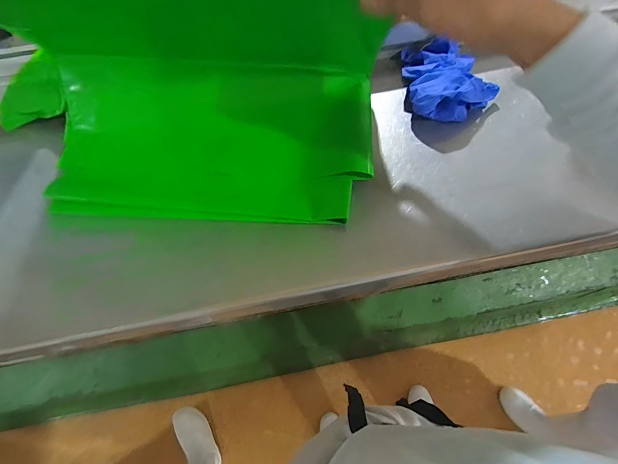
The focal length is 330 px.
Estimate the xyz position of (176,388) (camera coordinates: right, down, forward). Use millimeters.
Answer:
(-520, 617, 1295)

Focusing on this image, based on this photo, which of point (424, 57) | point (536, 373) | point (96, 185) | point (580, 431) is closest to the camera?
point (96, 185)

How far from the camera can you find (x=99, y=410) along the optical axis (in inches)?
49.96

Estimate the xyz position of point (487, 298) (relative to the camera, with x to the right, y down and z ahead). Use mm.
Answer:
(673, 250, 1242)

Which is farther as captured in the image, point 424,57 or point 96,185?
point 424,57

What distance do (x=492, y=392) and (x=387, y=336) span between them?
412mm

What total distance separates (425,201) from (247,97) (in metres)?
0.226

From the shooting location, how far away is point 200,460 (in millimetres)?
1066

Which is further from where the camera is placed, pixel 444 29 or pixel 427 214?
pixel 427 214

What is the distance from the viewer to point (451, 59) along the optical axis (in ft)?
1.273

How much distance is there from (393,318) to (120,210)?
1084 millimetres

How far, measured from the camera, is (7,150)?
1.291 feet

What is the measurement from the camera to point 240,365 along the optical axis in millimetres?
1244

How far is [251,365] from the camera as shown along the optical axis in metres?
1.255

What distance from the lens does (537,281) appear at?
1.258 m

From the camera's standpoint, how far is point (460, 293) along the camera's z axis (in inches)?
48.28

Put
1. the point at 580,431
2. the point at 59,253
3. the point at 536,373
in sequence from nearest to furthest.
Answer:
1. the point at 59,253
2. the point at 580,431
3. the point at 536,373

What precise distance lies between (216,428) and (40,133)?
3.876 ft

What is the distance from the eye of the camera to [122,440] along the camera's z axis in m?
1.227

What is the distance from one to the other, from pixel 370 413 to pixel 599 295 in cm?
141.4

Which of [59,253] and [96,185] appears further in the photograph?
[96,185]

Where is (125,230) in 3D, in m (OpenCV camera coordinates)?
(-0.189, -0.001, 0.340)

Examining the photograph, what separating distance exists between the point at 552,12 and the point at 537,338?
143.9 cm
